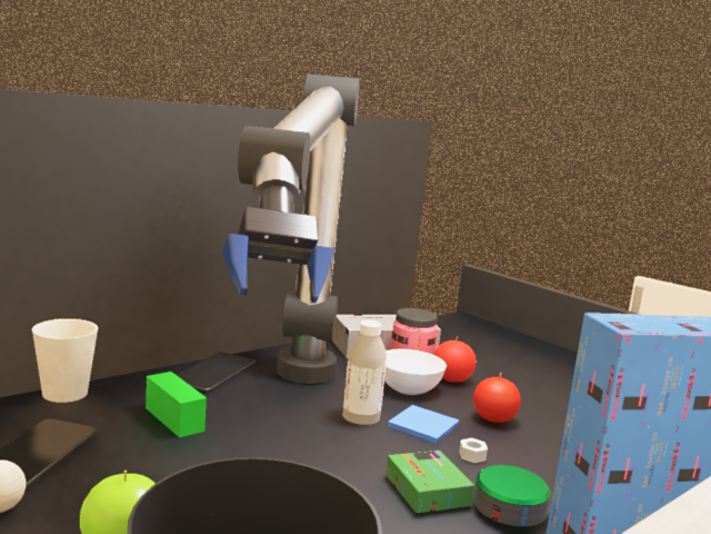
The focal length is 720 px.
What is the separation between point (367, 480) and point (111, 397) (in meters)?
0.402

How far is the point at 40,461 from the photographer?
83.0 centimetres

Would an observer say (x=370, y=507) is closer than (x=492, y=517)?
Yes

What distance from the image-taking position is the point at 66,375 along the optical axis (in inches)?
38.96

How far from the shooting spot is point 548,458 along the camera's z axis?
982 millimetres

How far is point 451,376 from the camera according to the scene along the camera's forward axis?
3.927 ft

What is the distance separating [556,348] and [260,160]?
82.5 centimetres

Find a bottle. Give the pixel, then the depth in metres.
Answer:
(366, 376), 1.012 metres

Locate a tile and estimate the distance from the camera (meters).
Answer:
(423, 424), 1.031 meters

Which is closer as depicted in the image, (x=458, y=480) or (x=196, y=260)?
(x=458, y=480)

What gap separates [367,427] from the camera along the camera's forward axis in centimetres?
102.0

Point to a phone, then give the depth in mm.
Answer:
(39,448), 857 mm

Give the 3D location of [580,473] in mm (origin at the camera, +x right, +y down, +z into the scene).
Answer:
(184, 169, 598)

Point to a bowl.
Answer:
(412, 364)

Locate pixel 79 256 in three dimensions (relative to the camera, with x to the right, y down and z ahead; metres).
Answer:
(-0.462, -0.018, 1.203)

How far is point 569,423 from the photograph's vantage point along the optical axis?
61.7cm

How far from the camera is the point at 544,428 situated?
3.530ft

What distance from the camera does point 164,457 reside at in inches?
34.74

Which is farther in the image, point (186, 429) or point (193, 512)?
point (186, 429)

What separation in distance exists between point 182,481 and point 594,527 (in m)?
0.350

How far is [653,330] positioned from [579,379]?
0.074m
